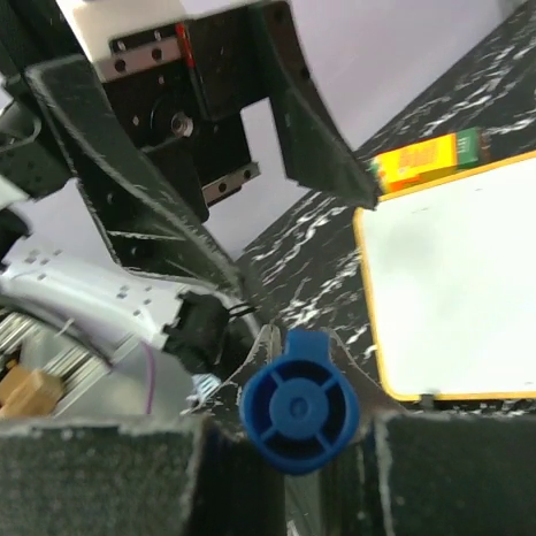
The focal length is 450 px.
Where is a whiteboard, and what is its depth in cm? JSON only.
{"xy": [517, 276], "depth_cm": 39.7}
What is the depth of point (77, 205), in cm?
73.2
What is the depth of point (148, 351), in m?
0.813
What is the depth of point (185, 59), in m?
0.231
